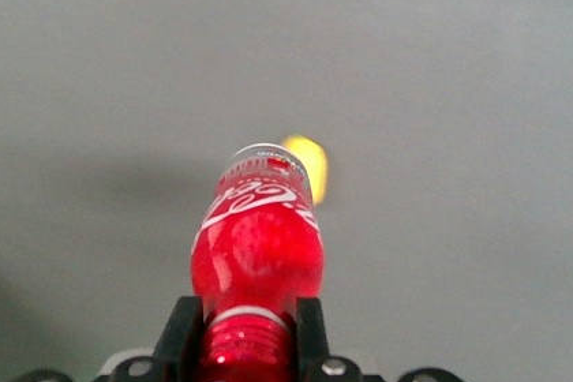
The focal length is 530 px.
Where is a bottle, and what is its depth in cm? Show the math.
Position in the image: (258, 247)
Opposite edges: (197, 294), (317, 294)
Apparent size = 317 − 197 = 120 px
True size ≈ 3.8 cm
Depth = focal length × true size / apparent size = 530 × 3.8 / 120 = 16.8 cm
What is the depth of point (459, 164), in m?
0.61
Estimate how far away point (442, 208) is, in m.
0.62
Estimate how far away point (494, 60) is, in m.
0.59
